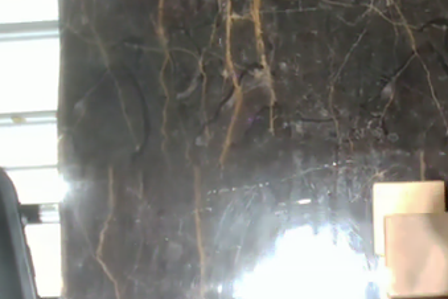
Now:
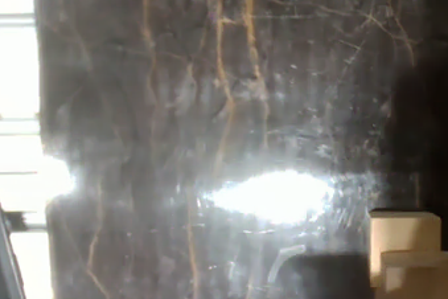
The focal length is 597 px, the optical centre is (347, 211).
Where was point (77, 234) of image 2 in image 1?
[88, 222]
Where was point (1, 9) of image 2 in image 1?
[30, 16]
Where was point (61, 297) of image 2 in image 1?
[70, 284]
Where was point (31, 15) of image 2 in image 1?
[55, 23]
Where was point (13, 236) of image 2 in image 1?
[28, 228]
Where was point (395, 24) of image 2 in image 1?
[396, 12]
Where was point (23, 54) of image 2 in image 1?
[47, 55]
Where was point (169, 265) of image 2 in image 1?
[177, 250]
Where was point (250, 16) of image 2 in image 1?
[257, 11]
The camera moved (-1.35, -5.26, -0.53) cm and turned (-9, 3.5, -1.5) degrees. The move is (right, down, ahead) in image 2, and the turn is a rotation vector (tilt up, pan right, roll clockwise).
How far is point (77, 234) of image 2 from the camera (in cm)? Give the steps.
In image 1: (88, 222)
Lens distortion: small
Without the rotation = (88, 222) rotated by (9, -3.5, 1.5) degrees = (41, 119)
Disparity in y = 119 - 234 = -115 px
Pixels from centre = 119 - 211 = -92 px
Depth = (focal length × move down - pixels from centre × move ahead) / disparity = (597 × (-5.26) - (-92) × (-0.53)) / (-115) = (-3140.22 - 48.76) / (-115) = -3188.98 / (-115) = 27.7 cm
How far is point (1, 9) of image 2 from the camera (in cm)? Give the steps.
In image 1: (30, 16)
Lens distortion: small
Without the rotation = (30, 16) rotated by (9, -3.5, 1.5) degrees = (-36, -114)
Disparity in y = -114 - 9 = -123 px
Pixels from centre = -114 - 211 = -325 px
Depth = (focal length × move down - pixels from centre × move ahead) / disparity = (597 × (-5.26) - (-325) × (-0.53)) / (-123) = (-3140.22 - 172.25) / (-123) = -3312.47 / (-123) = 26.9 cm
